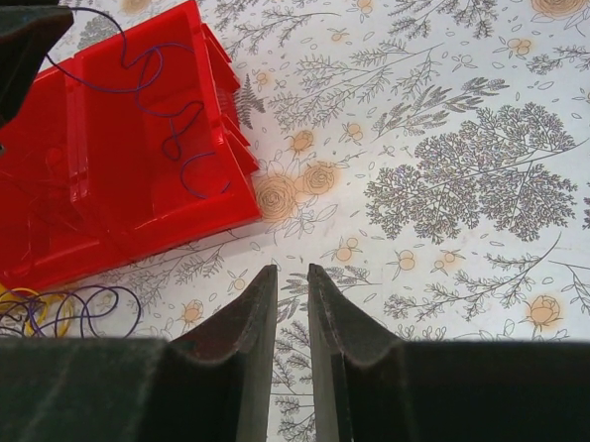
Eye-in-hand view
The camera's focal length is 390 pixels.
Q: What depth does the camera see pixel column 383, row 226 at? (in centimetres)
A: The camera is 29.9 cm from pixel column 383, row 226.
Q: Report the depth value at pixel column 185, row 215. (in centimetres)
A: About 30.2 cm.
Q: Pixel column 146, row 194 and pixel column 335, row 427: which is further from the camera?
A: It's pixel column 146, row 194.
